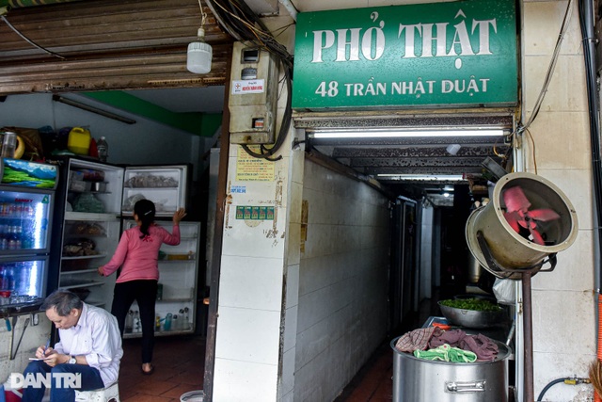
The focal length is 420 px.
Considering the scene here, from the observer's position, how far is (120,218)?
19.0 feet

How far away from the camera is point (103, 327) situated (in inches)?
124

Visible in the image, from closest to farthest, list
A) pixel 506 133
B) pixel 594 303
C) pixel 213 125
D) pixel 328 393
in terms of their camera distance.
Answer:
pixel 594 303, pixel 506 133, pixel 328 393, pixel 213 125

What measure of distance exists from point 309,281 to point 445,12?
7.71 ft

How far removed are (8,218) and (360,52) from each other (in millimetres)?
4179

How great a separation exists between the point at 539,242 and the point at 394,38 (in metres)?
1.63

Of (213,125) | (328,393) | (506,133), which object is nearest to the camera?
(506,133)

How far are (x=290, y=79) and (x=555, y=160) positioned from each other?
1.86 metres

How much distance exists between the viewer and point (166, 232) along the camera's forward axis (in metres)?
4.81

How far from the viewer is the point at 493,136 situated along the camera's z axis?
332cm

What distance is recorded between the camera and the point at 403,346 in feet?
8.78

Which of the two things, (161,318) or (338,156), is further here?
(161,318)

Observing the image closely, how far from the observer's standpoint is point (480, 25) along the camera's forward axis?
9.07 feet

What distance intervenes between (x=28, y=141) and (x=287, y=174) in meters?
3.34

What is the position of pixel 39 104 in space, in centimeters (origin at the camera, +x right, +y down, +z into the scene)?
(-332, -122, 536)

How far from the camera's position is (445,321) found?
3.73 metres

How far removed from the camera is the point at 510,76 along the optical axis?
2693 mm

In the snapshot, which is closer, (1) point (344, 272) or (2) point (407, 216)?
(1) point (344, 272)

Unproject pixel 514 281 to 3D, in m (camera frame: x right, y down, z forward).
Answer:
(1.42, 0.54, 2.81)

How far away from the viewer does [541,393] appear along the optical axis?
2504 mm

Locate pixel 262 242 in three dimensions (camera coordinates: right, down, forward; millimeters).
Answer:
(-276, 300, 3059)

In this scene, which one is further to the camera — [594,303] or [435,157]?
[435,157]

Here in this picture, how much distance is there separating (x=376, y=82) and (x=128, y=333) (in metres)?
4.68
